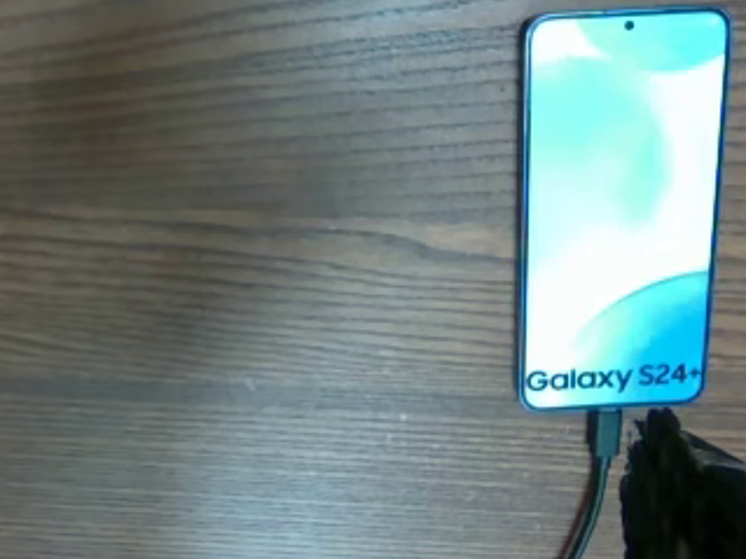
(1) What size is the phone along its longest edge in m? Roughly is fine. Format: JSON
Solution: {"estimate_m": 0.16}
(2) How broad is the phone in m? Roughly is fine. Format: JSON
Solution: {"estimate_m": 0.07}
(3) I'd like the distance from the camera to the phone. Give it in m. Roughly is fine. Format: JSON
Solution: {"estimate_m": 0.28}
